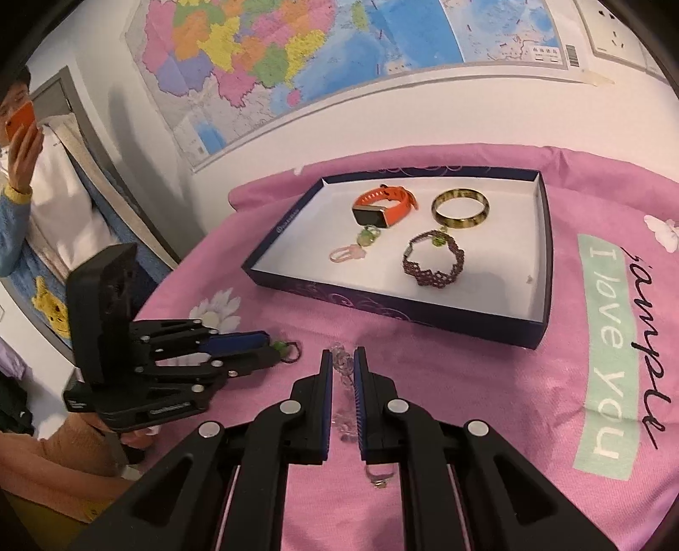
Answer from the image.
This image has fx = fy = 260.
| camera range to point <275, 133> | 42.5 cm |
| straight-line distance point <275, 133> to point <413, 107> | 27.4 cm |
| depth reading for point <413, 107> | 27.9 cm |
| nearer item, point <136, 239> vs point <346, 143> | point <346, 143> |
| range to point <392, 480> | 11.7 cm |
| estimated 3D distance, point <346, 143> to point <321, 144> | 5.1 cm |
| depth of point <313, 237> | 31.4 cm |
